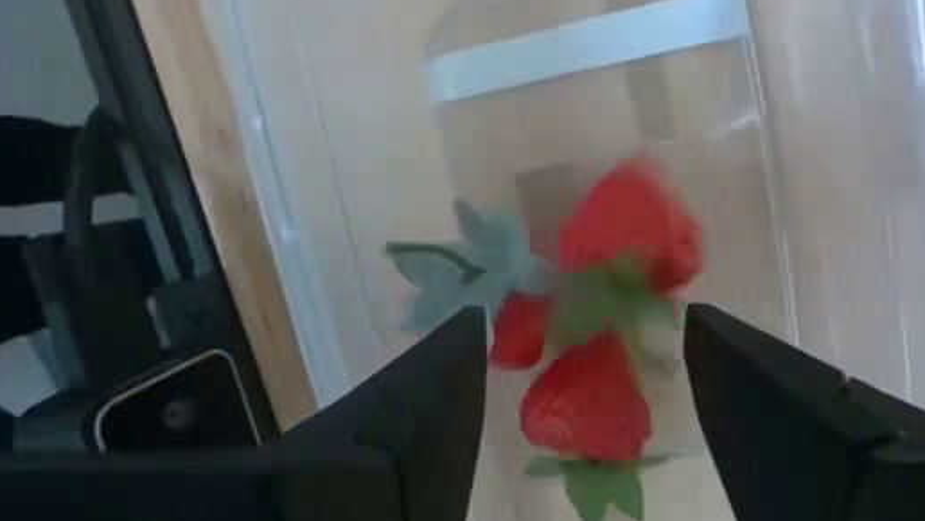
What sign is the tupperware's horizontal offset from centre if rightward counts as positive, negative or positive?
positive
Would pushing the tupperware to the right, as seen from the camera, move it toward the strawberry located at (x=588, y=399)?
no
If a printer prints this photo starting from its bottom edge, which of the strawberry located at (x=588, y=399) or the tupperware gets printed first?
the strawberry
